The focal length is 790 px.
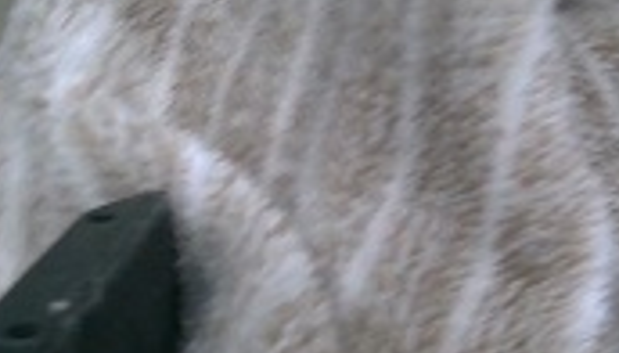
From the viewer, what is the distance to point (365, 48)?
95 mm

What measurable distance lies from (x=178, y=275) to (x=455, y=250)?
1.22 inches

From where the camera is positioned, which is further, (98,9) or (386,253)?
(98,9)

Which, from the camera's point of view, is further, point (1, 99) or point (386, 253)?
point (1, 99)

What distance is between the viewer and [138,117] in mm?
98

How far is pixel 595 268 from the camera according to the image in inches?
2.98

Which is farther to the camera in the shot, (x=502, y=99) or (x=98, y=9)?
(x=98, y=9)

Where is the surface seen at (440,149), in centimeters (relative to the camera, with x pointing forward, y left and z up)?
(8.6, -1.5, 0.3)

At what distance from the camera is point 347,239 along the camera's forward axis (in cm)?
8.7

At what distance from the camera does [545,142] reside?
0.082m

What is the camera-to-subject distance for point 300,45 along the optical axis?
0.322ft

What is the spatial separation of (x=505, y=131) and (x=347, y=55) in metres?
0.022

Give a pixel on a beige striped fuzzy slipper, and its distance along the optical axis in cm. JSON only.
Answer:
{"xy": [408, 113], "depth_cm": 9.0}

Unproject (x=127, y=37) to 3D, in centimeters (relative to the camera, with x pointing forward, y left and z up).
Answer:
(10.4, 2.3, 1.8)

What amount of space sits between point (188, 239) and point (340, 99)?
0.079 feet

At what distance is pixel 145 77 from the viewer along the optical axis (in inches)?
3.97

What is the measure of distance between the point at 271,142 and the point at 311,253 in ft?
0.051

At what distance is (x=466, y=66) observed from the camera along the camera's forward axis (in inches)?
3.46
